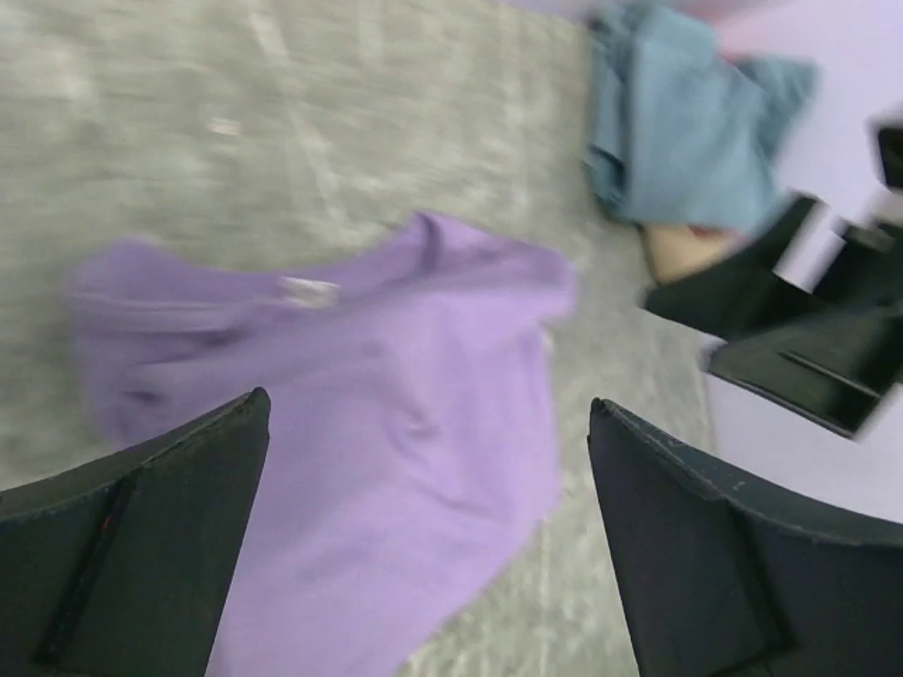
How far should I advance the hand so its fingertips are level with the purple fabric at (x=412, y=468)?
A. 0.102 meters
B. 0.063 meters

B

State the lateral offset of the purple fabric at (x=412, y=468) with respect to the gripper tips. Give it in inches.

Left by 0.6 inches

